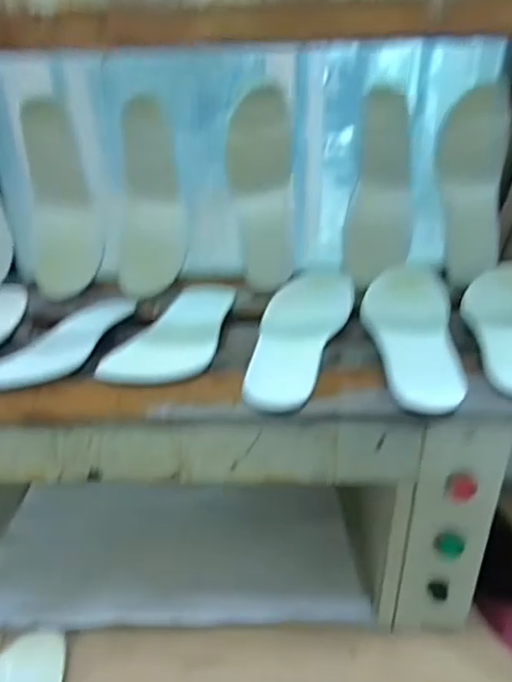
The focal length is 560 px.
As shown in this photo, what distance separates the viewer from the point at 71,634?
0.619m

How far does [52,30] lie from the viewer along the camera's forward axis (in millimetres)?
425

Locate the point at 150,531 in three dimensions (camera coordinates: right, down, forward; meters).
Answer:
(-0.150, 0.273, 0.766)

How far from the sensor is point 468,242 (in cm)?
72.6

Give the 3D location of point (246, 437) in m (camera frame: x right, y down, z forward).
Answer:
(-0.010, 0.099, 0.556)

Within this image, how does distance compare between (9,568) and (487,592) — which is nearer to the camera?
(487,592)

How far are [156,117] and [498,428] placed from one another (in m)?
0.531

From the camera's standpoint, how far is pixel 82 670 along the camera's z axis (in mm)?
586

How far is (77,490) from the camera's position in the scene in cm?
80.0

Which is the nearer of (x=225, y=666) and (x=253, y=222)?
(x=225, y=666)

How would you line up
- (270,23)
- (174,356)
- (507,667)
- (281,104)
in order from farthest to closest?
1. (281,104)
2. (507,667)
3. (174,356)
4. (270,23)

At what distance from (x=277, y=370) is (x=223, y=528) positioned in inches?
14.36

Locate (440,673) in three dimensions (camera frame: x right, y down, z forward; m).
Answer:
(0.209, 0.377, 0.585)

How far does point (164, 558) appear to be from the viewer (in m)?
0.747

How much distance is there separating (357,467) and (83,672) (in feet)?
1.269

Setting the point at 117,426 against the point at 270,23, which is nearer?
the point at 270,23

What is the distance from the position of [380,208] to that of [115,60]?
1.152 ft

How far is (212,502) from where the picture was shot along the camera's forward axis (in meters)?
0.794

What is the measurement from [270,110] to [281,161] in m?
0.056

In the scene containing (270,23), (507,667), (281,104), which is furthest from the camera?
(281,104)

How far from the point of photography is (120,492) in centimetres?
78.8

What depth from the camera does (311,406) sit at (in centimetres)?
54.7

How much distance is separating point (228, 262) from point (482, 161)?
33.3cm
